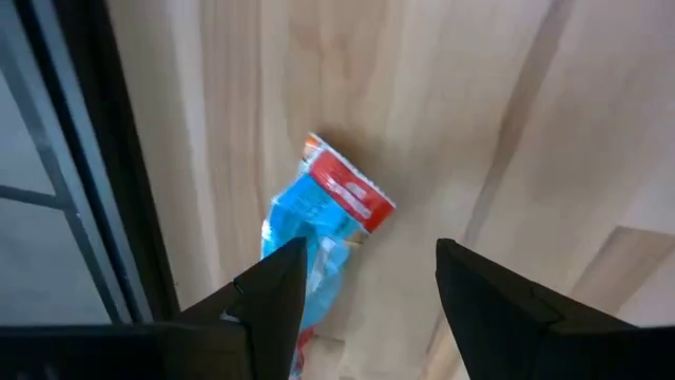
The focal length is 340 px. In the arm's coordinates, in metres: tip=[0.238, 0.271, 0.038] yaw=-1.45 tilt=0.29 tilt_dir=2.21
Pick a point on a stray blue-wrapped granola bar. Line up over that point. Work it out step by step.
Stray blue-wrapped granola bar: pixel (321, 215)
Where the gripper would land: (375, 243)
Gap right in the picture ≈ -0.018 m
Gap up in the picture ≈ 0.007 m
Picture right, in the arm's axes = (cos(yaw), sin(yaw)) = (cos(-1.45), sin(-1.45)) = (0.121, -0.993)
Picture up, in the arm's axes = (-sin(yaw), cos(yaw)) = (0.993, 0.121)
Move = gap right * picture right + gap up * picture up = -0.018 * (0.121, -0.993) + 0.007 * (0.993, 0.121) = (0.005, 0.019) m
Target = tip + move = (0.238, 0.271) + (0.005, 0.019) = (0.243, 0.290) m
Length of the move = sqrt(0.005^2 + 0.019^2) = 0.01965 m
Lined up already (within 0.02 m)? 0.01965 < 0.02, so yes
